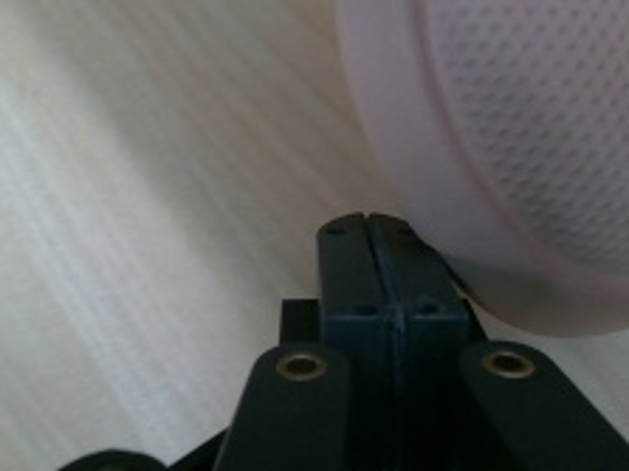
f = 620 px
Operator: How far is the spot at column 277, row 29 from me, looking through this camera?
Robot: 13.7 centimetres.
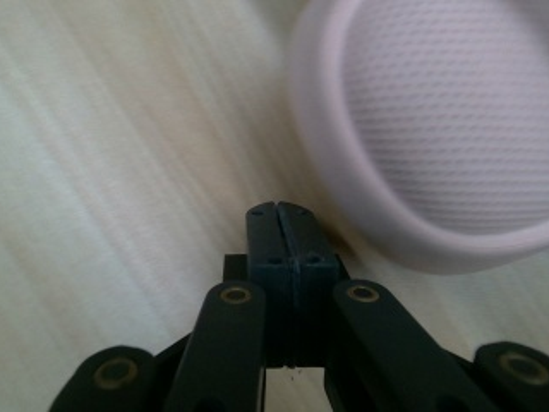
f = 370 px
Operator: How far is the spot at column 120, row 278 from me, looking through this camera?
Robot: 11.3 centimetres.
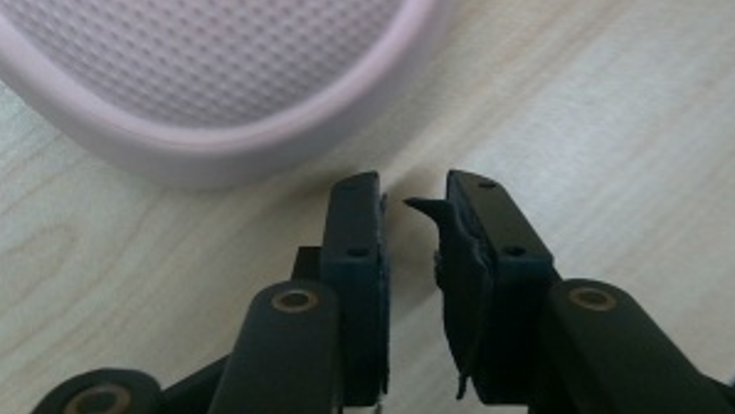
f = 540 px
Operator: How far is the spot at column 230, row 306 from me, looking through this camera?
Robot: 11.2 centimetres.
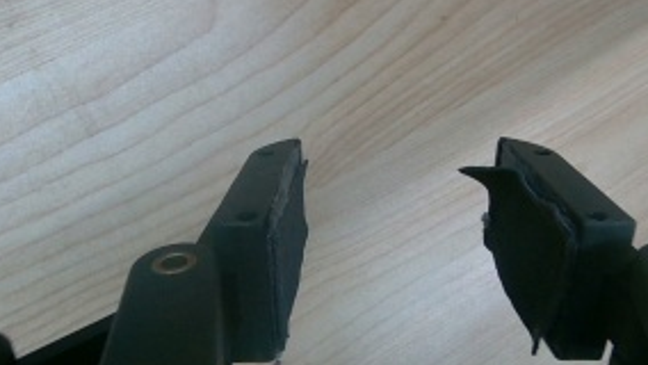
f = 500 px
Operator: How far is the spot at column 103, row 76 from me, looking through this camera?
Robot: 18.6 centimetres.
